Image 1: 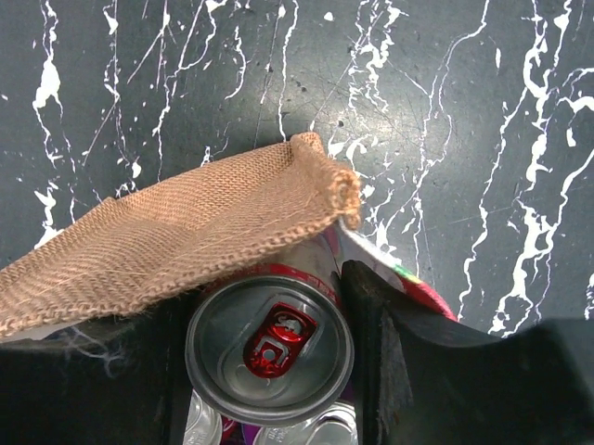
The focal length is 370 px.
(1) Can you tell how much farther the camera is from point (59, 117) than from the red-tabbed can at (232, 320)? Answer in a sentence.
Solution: In this image, point (59, 117) is behind the red-tabbed can at (232, 320) by roughly 4.5 inches.
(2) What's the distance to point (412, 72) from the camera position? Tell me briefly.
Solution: The distance between the lens and point (412, 72) is 8.4 inches.
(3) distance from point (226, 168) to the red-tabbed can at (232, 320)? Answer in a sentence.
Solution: A string stretched from point (226, 168) to the red-tabbed can at (232, 320) would measure 4.8 inches.
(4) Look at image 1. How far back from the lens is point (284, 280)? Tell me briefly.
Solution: Measured from the camera, point (284, 280) is 3.9 inches away.
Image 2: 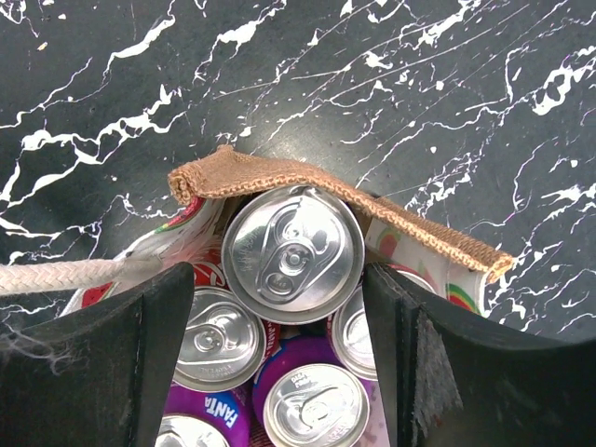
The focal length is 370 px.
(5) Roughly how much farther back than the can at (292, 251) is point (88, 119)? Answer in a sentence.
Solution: The difference in camera distance, point (88, 119) minus the can at (292, 251), is 4.6 inches.
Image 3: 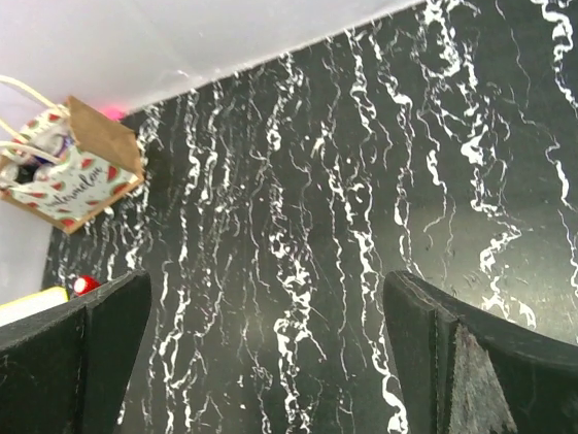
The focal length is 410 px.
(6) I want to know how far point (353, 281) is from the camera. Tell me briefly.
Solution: Point (353, 281) appears at a camera distance of 21.7 inches.
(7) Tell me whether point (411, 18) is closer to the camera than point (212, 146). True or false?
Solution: True.
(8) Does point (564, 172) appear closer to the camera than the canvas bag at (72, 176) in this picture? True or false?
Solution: True.
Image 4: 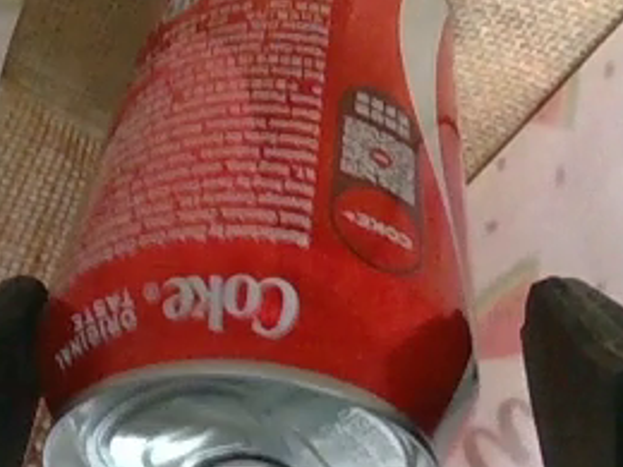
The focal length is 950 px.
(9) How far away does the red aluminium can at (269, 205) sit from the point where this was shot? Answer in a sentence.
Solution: The image puts the red aluminium can at (269, 205) at a depth of 5.0 inches.
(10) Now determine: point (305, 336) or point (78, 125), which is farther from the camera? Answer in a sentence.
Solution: Between point (305, 336) and point (78, 125), the object deeper in the scene is point (78, 125).
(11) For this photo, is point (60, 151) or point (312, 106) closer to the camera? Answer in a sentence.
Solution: In the comparison between point (60, 151) and point (312, 106), the closer to the camera is point (312, 106).
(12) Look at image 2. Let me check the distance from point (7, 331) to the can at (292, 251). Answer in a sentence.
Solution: The real-world distance between point (7, 331) and the can at (292, 251) is approximately 10.3 inches.
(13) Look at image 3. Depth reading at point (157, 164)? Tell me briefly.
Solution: Point (157, 164) appears at a camera distance of 32.0 inches.
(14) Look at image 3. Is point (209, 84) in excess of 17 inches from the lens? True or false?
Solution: True.
